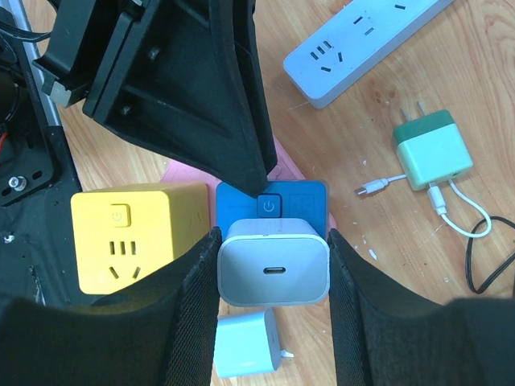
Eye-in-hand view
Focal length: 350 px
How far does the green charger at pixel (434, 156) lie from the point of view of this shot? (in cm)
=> 23.2
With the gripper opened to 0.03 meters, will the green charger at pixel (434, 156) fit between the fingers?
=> no
